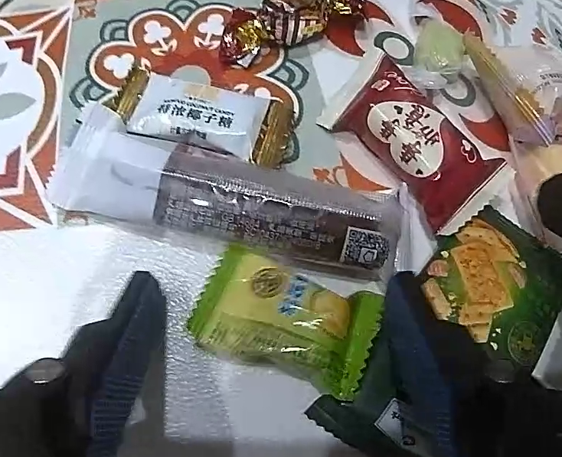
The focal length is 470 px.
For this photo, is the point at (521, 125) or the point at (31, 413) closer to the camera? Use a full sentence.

Looking at the point at (521, 125) and the point at (31, 413), what sits nearer the lens is the point at (31, 413).

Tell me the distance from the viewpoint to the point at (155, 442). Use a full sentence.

Seen from the camera, the point at (155, 442) lies at a depth of 114 millimetres.

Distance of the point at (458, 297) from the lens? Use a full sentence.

The point at (458, 297) is at a depth of 126 millimetres.

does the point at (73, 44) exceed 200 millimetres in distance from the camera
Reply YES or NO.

NO.

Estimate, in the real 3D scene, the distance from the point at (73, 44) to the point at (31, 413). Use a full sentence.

The distance from the point at (73, 44) to the point at (31, 413) is 141 millimetres.

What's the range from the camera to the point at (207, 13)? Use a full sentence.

The camera depth at the point at (207, 13) is 169 millimetres.

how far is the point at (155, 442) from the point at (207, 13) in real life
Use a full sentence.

The straight-line distance between the point at (207, 13) and the point at (155, 442) is 152 millimetres.

